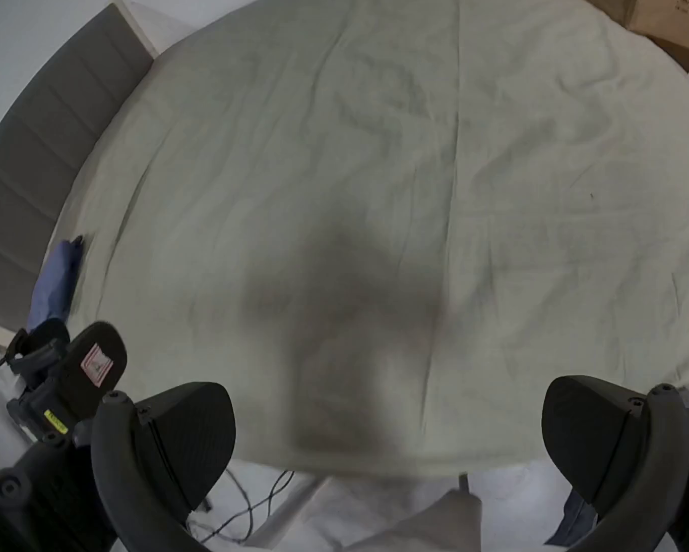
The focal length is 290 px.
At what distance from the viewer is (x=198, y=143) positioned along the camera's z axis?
0.37 meters

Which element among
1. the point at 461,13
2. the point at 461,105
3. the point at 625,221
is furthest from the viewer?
the point at 461,13

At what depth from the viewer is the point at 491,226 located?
0.686ft

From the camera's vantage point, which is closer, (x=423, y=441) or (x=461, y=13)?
(x=423, y=441)

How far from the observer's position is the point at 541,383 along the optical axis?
165 mm

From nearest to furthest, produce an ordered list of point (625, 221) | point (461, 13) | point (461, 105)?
point (625, 221)
point (461, 105)
point (461, 13)

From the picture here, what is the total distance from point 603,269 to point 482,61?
11.68 inches

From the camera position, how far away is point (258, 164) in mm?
310

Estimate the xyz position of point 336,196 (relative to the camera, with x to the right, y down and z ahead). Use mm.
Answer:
(-8, -74, 261)

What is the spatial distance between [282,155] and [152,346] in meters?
0.26

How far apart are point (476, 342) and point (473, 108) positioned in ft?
0.78

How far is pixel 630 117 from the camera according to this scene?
18.4cm

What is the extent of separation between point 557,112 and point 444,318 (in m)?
0.26

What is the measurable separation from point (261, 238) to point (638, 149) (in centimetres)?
42.4

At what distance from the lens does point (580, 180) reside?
0.19 metres

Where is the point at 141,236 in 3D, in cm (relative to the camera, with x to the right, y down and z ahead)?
(-29.1, -4.5, 34.5)

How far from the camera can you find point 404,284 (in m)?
0.22

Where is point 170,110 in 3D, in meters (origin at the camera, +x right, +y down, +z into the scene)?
(-0.382, -0.323, 0.468)

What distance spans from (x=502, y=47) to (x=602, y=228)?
29.8cm

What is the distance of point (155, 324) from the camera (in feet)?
0.94

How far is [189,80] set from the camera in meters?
0.50

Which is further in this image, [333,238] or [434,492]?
[333,238]
